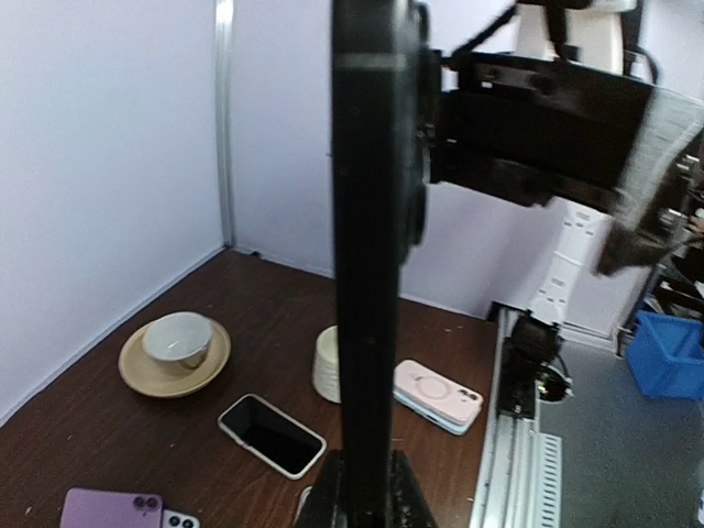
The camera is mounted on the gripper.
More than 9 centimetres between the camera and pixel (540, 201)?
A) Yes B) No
A
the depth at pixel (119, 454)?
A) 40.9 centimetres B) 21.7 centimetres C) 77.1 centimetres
A
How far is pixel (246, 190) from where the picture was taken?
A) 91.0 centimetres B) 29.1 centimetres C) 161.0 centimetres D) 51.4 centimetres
A
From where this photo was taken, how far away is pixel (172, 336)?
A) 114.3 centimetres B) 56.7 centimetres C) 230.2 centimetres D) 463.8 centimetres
B
